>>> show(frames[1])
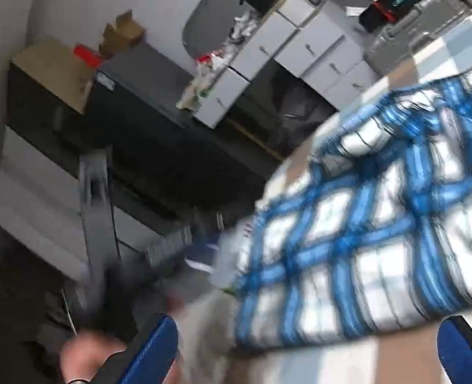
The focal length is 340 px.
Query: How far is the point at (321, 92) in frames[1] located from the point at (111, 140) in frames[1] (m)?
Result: 1.38 m
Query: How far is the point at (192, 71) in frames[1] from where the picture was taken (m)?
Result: 2.10 m
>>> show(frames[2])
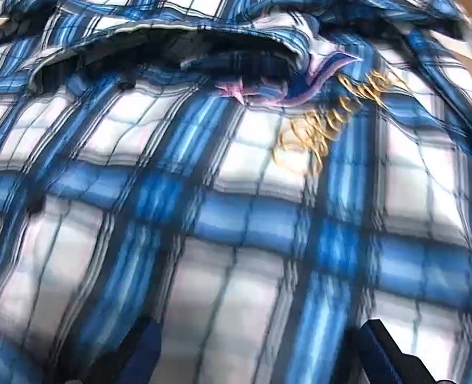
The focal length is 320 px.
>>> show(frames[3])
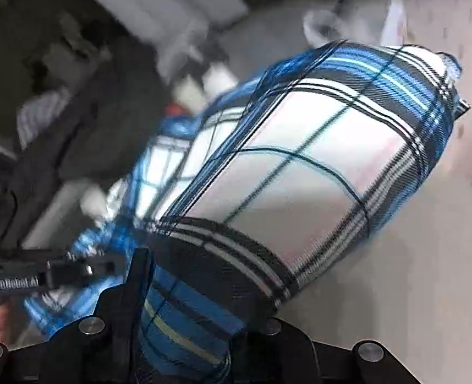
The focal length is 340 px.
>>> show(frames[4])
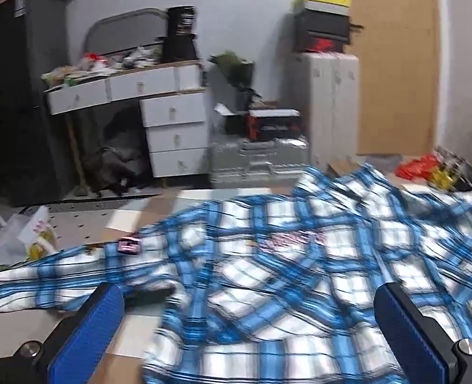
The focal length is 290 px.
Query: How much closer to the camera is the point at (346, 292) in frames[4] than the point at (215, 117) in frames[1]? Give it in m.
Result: 1.45 m
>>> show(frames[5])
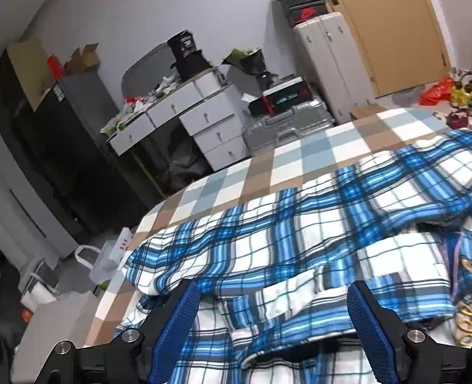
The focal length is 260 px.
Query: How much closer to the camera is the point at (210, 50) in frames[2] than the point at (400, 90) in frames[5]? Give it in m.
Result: 1.37 m
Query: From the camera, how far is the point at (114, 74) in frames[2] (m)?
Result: 0.19 m
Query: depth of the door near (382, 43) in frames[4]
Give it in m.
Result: 1.64 m
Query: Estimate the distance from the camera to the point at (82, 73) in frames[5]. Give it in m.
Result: 1.62 m
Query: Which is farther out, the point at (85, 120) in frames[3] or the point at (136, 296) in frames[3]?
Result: the point at (85, 120) in frames[3]
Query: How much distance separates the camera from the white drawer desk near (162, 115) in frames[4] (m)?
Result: 1.43 m
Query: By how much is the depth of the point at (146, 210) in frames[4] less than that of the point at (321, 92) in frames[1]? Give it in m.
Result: 0.99 m
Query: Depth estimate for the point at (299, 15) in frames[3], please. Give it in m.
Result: 1.69 m
